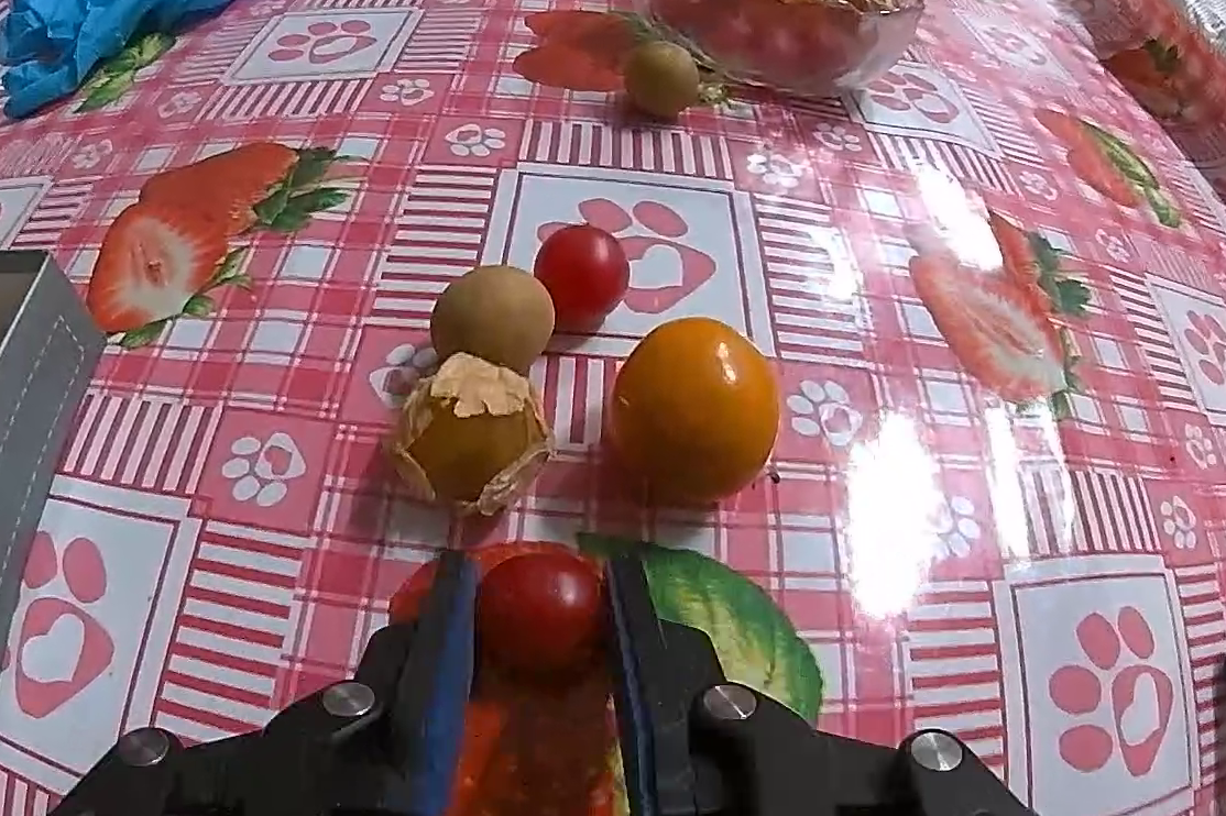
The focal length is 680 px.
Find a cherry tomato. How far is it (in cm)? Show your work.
Location: (580, 263)
Endpoints: (564, 228), (602, 320)
Size in the image = √((602 - 564)² + (320 - 228)²) = 100 px
True size ≈ 2.4 cm
Distance from the camera = focal length × true size / size in the image = 680 × 2.4 / 100 = 16.3 cm
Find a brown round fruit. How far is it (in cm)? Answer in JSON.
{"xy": [659, 75], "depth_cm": 20.4}
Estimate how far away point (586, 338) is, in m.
0.16
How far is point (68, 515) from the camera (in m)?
0.13
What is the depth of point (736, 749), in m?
0.07
